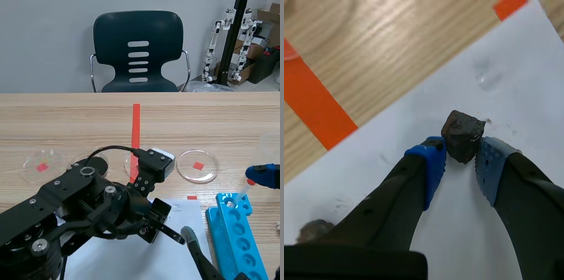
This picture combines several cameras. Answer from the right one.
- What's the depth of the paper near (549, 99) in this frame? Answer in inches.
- Approximately 5.0 inches.
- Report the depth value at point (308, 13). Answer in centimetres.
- 11.6 centimetres from the camera.
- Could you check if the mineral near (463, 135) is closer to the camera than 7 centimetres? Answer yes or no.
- No
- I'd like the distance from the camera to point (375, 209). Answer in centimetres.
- Approximately 8.1 centimetres.
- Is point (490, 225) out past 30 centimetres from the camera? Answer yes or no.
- No
